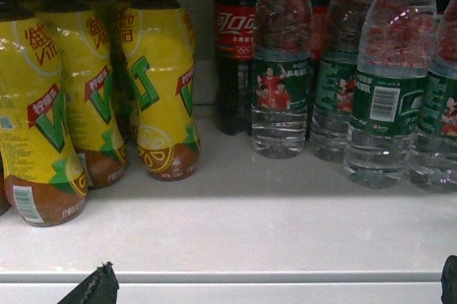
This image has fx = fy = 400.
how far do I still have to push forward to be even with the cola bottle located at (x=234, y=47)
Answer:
16.0 inches
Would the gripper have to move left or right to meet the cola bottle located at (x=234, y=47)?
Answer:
left
